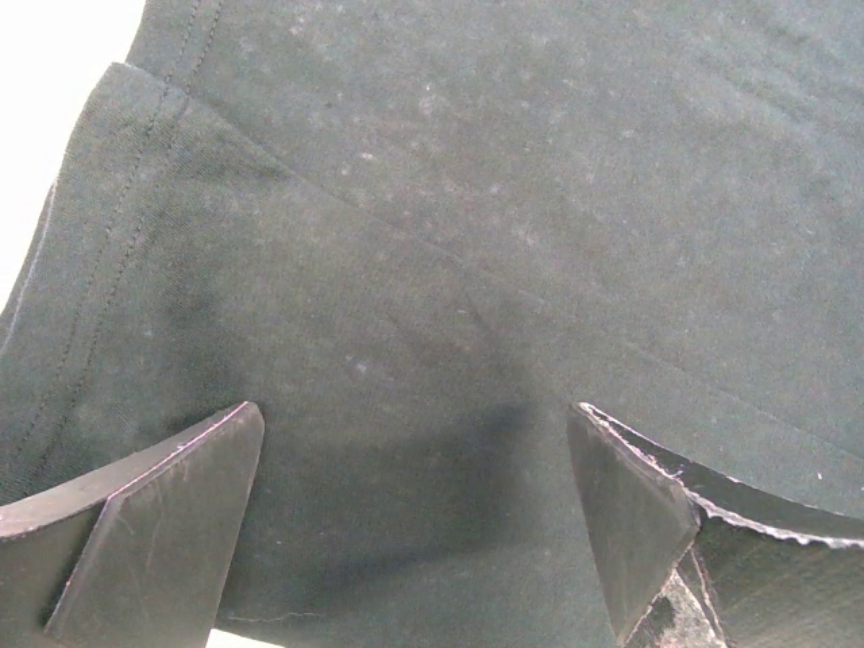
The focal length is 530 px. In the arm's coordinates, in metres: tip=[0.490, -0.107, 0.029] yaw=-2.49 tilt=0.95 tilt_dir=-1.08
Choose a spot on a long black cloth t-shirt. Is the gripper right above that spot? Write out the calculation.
Long black cloth t-shirt: at (409, 226)
Spot straight below the gripper: (403, 411)
Gap right in the picture: about 0.001 m
Gap up in the picture: about 0.058 m
Picture right, in the arm's axes = (cos(yaw), sin(yaw)) = (cos(-2.49), sin(-2.49)) = (-0.795, -0.606)
Picture up, in the arm's axes = (-sin(yaw), cos(yaw)) = (0.606, -0.795)
Move = gap right * picture right + gap up * picture up = 0.001 * (-0.795, -0.606) + 0.058 * (0.606, -0.795) = (0.034, -0.047) m
New position = tip + move = (0.490, -0.107) + (0.034, -0.047) = (0.524, -0.154) m
Distance to move = sqrt(0.034^2 + (-0.047)^2) = 0.058 m
Lined up (within 0.02 m)? 0.058 >= 0.02, so no
